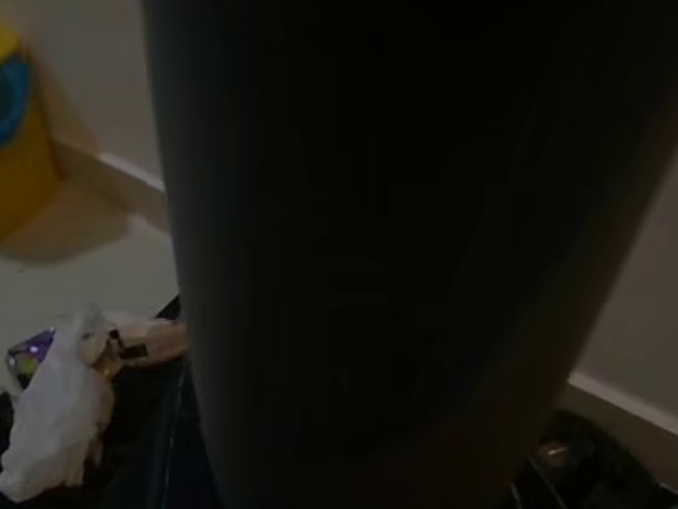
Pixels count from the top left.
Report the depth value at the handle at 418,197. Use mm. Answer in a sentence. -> The camera's distance to the handle at 418,197 comes out to 47 millimeters.
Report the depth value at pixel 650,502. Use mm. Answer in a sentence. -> The camera's distance to pixel 650,502 comes out to 605 millimeters.
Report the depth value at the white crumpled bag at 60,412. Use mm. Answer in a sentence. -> The camera's distance to the white crumpled bag at 60,412 comes out to 588 millimeters.
